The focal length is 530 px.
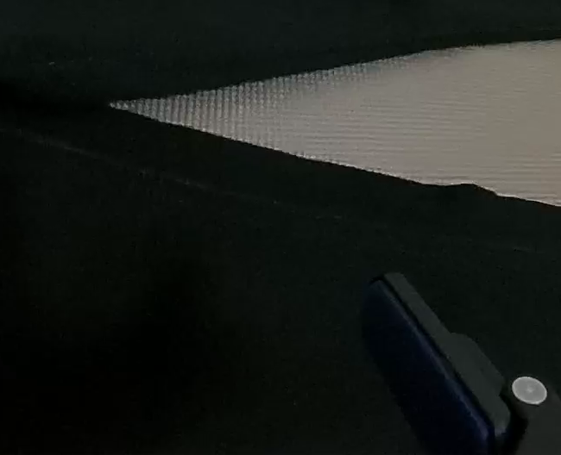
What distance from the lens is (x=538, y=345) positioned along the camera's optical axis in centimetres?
20.3

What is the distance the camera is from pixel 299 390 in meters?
0.177

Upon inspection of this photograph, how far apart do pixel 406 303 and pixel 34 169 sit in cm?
15.1

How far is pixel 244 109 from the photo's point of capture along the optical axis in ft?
0.734

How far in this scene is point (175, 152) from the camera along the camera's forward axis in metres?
0.206

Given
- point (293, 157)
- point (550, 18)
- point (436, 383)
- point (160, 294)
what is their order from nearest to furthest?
point (436, 383) → point (160, 294) → point (293, 157) → point (550, 18)

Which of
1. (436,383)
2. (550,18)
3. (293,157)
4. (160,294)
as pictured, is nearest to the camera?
(436,383)

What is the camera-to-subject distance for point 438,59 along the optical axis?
26.6 centimetres

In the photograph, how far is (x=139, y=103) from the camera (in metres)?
0.215

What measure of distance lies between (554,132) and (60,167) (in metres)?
0.251

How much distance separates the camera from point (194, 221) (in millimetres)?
195

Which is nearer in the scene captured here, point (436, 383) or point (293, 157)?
point (436, 383)

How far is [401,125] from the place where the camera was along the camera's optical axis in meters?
0.239

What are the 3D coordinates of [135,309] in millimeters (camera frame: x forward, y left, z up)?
(176, 49, -29)

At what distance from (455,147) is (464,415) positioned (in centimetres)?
18.1

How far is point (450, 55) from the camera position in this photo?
0.269m

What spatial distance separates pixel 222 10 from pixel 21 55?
0.338 ft

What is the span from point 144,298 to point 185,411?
42 mm

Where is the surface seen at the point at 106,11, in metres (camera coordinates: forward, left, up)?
(0.234, 0.084, 0.106)

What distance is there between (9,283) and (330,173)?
0.133 meters

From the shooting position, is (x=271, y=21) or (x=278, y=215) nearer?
(x=278, y=215)

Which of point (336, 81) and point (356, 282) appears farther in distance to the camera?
point (336, 81)

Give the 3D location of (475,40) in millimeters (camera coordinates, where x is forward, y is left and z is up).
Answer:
(282, -120, 101)
